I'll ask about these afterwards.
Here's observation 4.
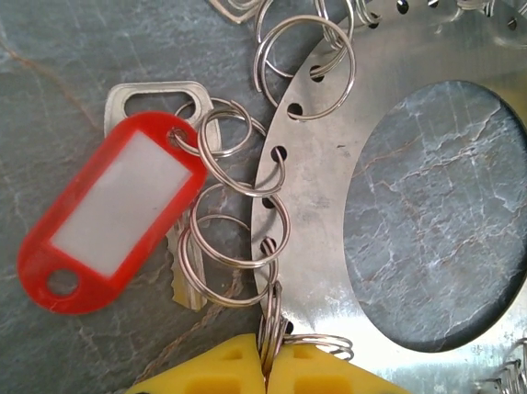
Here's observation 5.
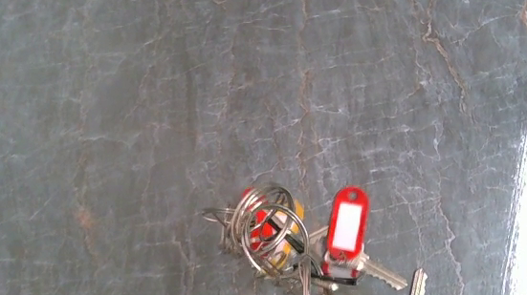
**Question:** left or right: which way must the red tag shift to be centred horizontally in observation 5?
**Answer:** left

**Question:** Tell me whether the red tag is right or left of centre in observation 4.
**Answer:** left

